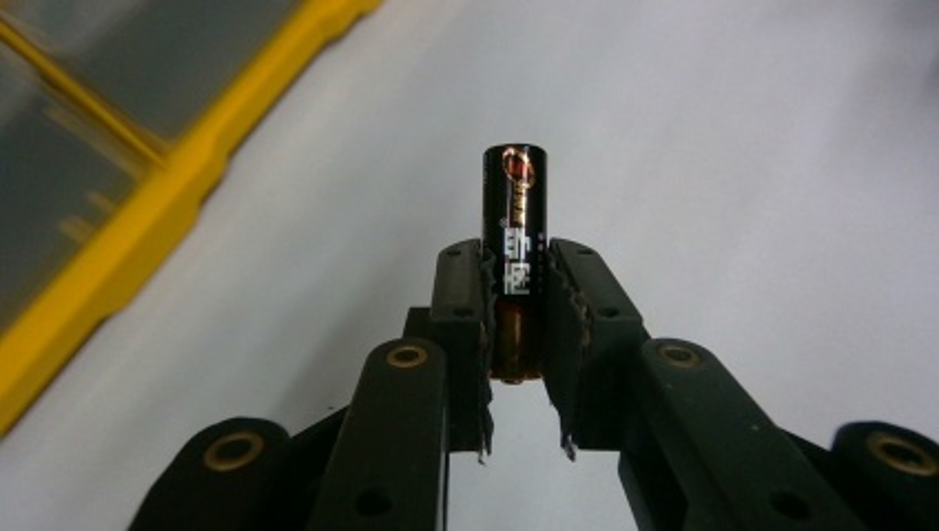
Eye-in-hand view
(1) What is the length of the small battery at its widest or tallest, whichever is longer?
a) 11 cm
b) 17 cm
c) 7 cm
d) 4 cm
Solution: d
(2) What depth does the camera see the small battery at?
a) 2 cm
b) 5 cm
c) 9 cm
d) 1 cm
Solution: c
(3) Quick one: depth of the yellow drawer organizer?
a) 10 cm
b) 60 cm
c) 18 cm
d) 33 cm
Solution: c
